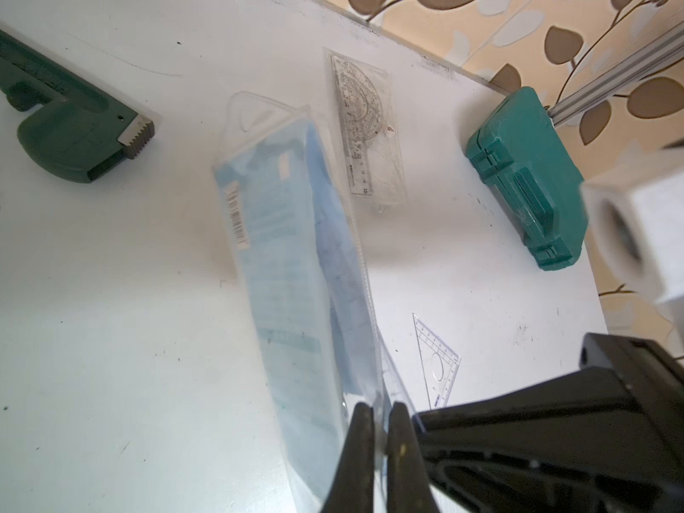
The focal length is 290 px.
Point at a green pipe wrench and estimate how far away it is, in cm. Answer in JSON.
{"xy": [60, 129], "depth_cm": 17.6}
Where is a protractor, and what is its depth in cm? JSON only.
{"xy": [355, 95], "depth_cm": 34.3}
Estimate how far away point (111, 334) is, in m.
0.18
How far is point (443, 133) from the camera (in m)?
0.42
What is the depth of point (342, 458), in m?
0.07
